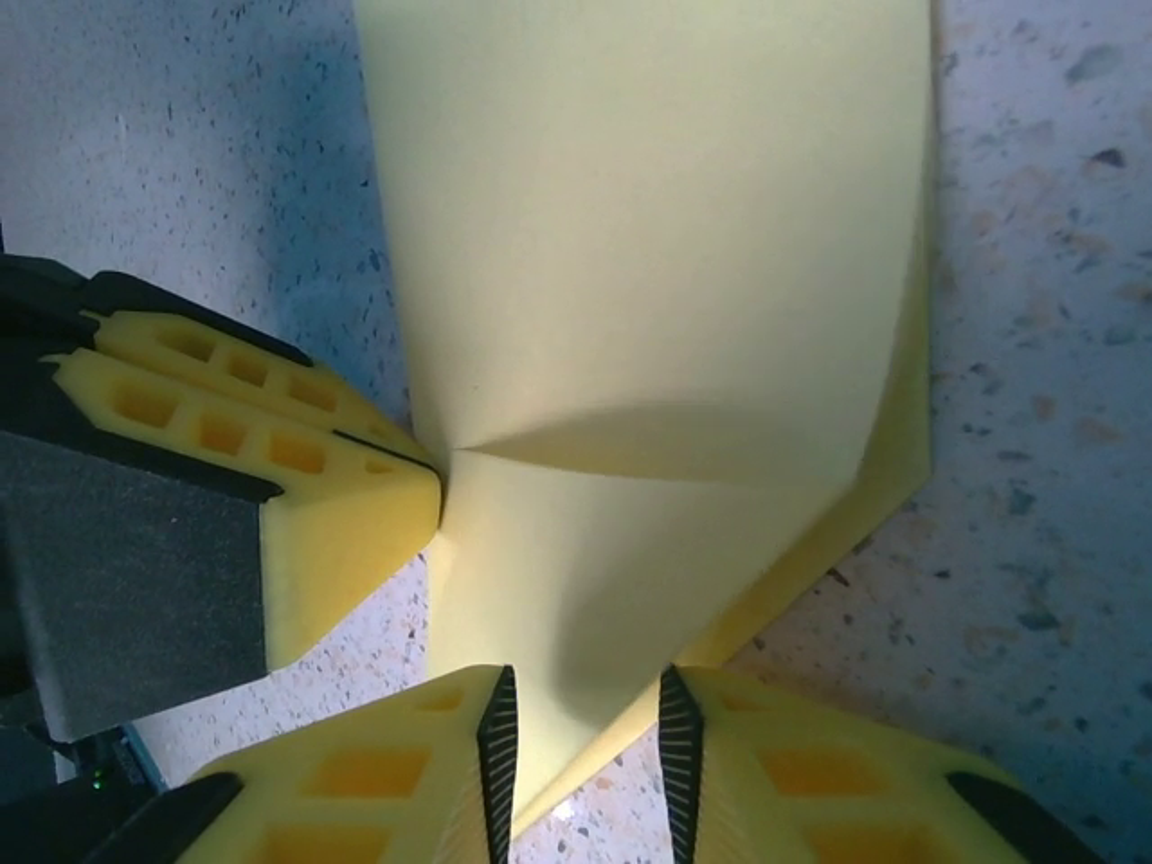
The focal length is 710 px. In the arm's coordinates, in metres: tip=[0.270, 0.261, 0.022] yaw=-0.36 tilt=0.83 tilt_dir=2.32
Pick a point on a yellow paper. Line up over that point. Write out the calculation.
Yellow paper: pixel (654, 202)
Spot straight below the gripper: (654, 668)
Gap right in the image ~ 0.000 m
Gap up in the image ~ 0.066 m
Image right, in the arm's axes = (cos(yaw), sin(yaw)) = (cos(-0.36), sin(-0.36)) = (0.936, -0.352)
Image up, in the arm's axes = (-sin(yaw), cos(yaw)) = (0.352, 0.936)
Move = gap right * image right + gap up * image up = 0.000 * (0.936, -0.352) + 0.066 * (0.352, 0.936) = (0.023, 0.062) m
Goal = tip + move = (0.270, 0.261) + (0.023, 0.062) = (0.293, 0.323) m
Length of the move = sqrt(0.023**2 + 0.062**2) = 0.066 m
Lined up to begin with (within 0.02 m)? 0.066 >= 0.02, so no
